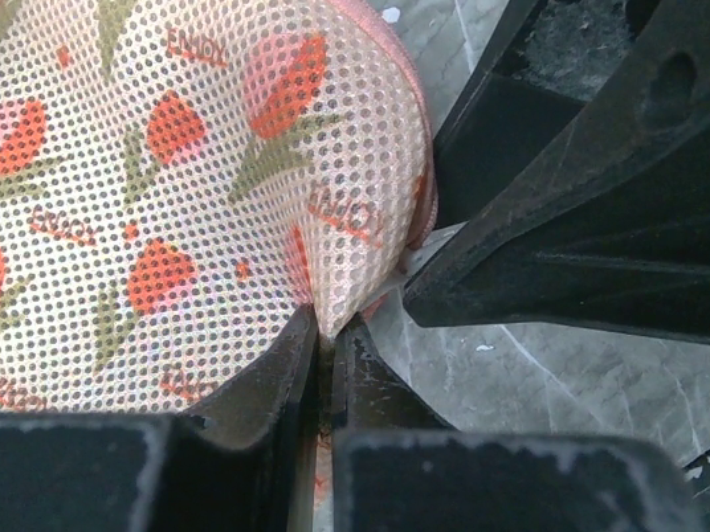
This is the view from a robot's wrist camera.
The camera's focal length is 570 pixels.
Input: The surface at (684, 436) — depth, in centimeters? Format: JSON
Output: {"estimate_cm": 23.8}
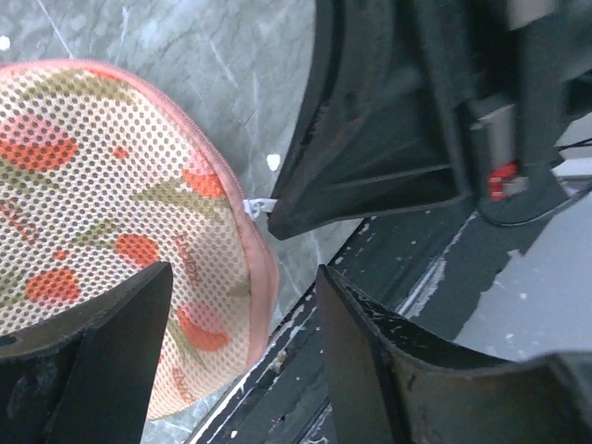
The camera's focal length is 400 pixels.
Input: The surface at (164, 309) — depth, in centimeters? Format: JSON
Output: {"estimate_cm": 13.3}
